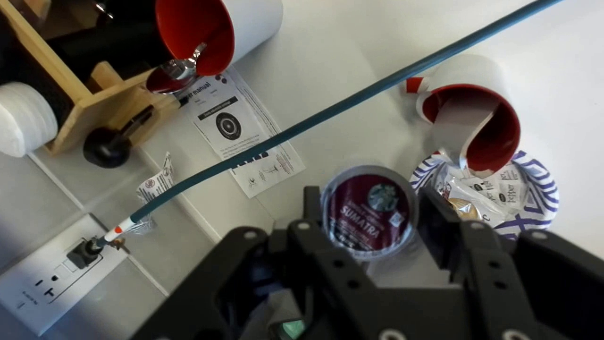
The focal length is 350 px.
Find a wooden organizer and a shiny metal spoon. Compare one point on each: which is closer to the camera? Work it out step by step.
Wooden organizer: pixel (110, 98), depth ≈ 36.4 cm
Shiny metal spoon: pixel (171, 78), depth ≈ 32.8 cm
Compare the depths: 32.8 < 36.4
Closer: shiny metal spoon
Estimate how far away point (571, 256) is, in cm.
10.6
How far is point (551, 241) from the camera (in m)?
0.113
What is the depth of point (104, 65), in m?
0.368
